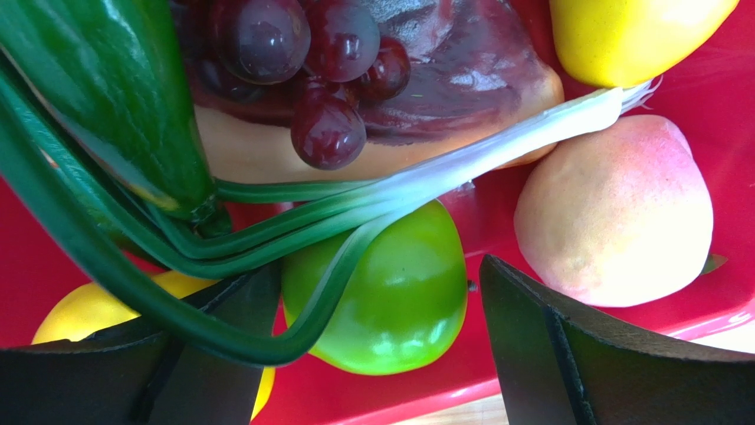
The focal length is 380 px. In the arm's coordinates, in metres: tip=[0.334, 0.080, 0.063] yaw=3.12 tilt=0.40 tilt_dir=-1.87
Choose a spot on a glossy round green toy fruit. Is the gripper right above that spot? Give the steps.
Glossy round green toy fruit: pixel (390, 301)
Going straight down, the gripper lands at: (380, 264)
Error right in the picture ≈ 0.001 m
Error up in the picture ≈ 0.001 m
Picture right, in the arm's axes = (cos(yaw), sin(yaw)) = (cos(3.12), sin(3.12)) = (-1.000, 0.022)
Picture up, in the arm's axes = (-sin(yaw), cos(yaw)) = (-0.022, -1.000)
Move = error right × picture right + error up × picture up = 0.001 × (-1.000, 0.022) + 0.001 × (-0.022, -1.000) = (-0.001, -0.001) m
Target = tip + move = (0.334, 0.080) + (-0.001, -0.001) = (0.333, 0.079) m
Distance to move = √((-0.001)² + (-0.001)²) = 0.001 m
Lined up (within 0.02 m)? 0.001 < 0.02, so yes
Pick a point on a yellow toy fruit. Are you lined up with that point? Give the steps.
Yellow toy fruit: pixel (88, 310)
Going straight down, the gripper lands at: (380, 264)
Error right in the picture ≈ -0.103 m
Error up in the picture ≈ -0.004 m
Picture right, in the arm's axes = (cos(yaw), sin(yaw)) = (cos(3.12), sin(3.12)) = (-1.000, 0.022)
Picture up, in the arm's axes = (-sin(yaw), cos(yaw)) = (-0.022, -1.000)
Move = error right × picture right + error up × picture up = -0.103 × (-1.000, 0.022) + (-0.004) × (-0.022, -1.000) = (0.103, 0.002) m
Target = tip + move = (0.334, 0.080) + (0.103, 0.002) = (0.437, 0.082) m
Distance to move = √(0.103² + 0.002²) = 0.103 m
Lined up (within 0.02 m)? 0.103 ≥ 0.02, so no
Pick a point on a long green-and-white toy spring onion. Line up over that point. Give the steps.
Long green-and-white toy spring onion: pixel (399, 195)
Going straight down, the gripper lands at: (380, 264)
Error right in the picture ≈ 0.004 m
Error up in the picture ≈ 0.035 m
Picture right, in the arm's axes = (cos(yaw), sin(yaw)) = (cos(3.12), sin(3.12)) = (-1.000, 0.022)
Picture up, in the arm's axes = (-sin(yaw), cos(yaw)) = (-0.022, -1.000)
Move = error right × picture right + error up × picture up = 0.004 × (-1.000, 0.022) + 0.035 × (-0.022, -1.000) = (-0.005, -0.035) m
Target = tip + move = (0.334, 0.080) + (-0.005, -0.035) = (0.329, 0.045) m
Distance to move = √((-0.005)² + (-0.035)²) = 0.035 m
Lined up before the move (within 0.02 m)? 0.035 ≥ 0.02, so no
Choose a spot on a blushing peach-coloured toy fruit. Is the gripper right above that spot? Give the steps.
Blushing peach-coloured toy fruit: pixel (616, 212)
Going straight down, the gripper lands at: (380, 264)
Error right in the picture ≈ 0.083 m
Error up in the picture ≈ 0.025 m
Picture right, in the arm's axes = (cos(yaw), sin(yaw)) = (cos(3.12), sin(3.12)) = (-1.000, 0.022)
Picture up, in the arm's axes = (-sin(yaw), cos(yaw)) = (-0.022, -1.000)
Move = error right × picture right + error up × picture up = 0.083 × (-1.000, 0.022) + 0.025 × (-0.022, -1.000) = (-0.084, -0.023) m
Target = tip + move = (0.334, 0.080) + (-0.084, -0.023) = (0.250, 0.057) m
Distance to move = √((-0.084)² + (-0.023)²) = 0.087 m
Lined up (within 0.02 m)? 0.087 ≥ 0.02, so no
